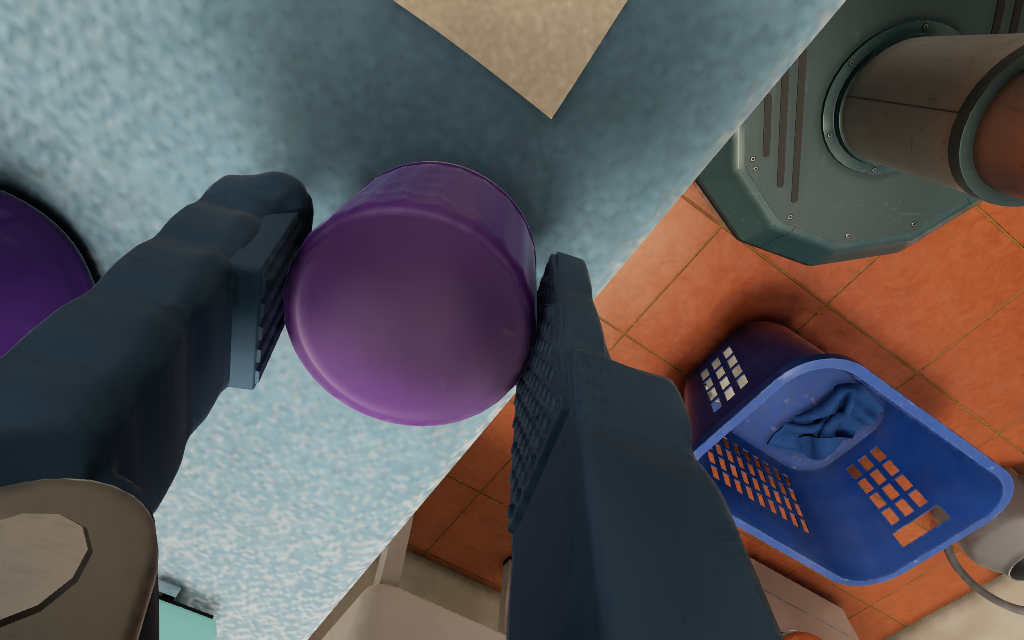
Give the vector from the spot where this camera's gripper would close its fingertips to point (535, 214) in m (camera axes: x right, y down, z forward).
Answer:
(0.002, -0.030, 0.027)

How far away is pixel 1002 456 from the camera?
1254 millimetres

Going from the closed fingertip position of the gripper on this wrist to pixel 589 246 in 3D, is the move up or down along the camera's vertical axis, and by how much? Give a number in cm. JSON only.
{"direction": "up", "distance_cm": 2.0}

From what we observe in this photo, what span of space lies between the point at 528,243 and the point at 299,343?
0.199 feet

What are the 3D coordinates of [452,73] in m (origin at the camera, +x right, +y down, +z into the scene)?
(-0.018, -0.074, 0.153)

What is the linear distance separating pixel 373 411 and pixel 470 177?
0.063 meters

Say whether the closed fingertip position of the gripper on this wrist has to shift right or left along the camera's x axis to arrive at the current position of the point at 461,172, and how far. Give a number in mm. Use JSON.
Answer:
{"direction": "left", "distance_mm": 18}

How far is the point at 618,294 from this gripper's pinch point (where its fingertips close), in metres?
0.974

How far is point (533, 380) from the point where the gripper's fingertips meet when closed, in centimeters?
4.3

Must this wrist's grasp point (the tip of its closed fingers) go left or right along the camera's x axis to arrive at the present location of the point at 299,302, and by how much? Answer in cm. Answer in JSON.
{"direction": "left", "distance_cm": 5.2}

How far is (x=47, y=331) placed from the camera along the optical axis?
0.061 meters

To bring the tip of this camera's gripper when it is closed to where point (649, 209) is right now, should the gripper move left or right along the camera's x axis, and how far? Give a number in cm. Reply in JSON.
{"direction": "right", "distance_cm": 4.0}

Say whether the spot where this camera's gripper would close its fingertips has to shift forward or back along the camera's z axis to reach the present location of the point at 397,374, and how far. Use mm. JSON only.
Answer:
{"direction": "back", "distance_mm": 26}

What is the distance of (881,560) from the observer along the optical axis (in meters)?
1.095

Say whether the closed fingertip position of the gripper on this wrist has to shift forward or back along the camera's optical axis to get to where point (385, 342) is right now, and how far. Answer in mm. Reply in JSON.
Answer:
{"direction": "back", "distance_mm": 30}

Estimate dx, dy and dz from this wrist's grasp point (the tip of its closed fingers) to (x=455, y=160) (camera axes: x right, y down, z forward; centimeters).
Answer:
(-2.4, -4.6, 2.0)

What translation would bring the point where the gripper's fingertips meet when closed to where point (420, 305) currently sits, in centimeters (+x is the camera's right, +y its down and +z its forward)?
(-2.5, 0.2, -3.4)

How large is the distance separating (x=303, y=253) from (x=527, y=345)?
0.168 feet

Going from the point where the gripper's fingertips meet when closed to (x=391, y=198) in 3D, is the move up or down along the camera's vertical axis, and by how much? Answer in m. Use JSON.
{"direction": "up", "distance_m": 0.019}

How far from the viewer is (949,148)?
52.6cm
